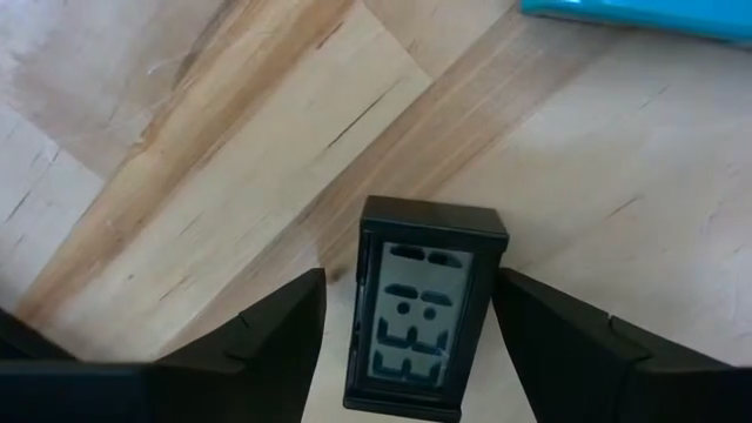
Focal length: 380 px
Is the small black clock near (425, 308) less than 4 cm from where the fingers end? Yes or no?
yes
